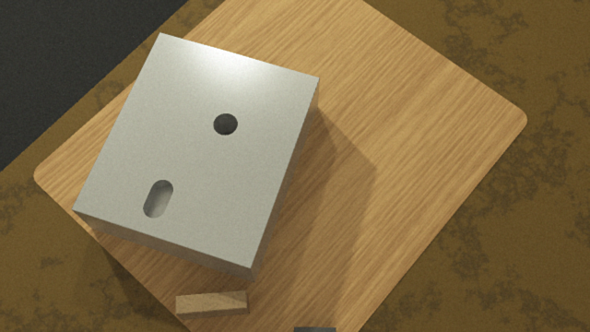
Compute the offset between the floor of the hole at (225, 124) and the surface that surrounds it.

Approximately 0.04 m

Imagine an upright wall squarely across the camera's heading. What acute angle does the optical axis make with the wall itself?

Approximately 23 deg

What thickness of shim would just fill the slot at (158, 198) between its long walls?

Approximately 0.02 m

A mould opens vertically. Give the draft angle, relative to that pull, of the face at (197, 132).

Approximately 90 deg

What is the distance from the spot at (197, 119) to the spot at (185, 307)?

Approximately 0.19 m

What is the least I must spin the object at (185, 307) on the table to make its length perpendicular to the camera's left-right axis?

Approximately 85 deg

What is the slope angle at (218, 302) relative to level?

Approximately 0 deg

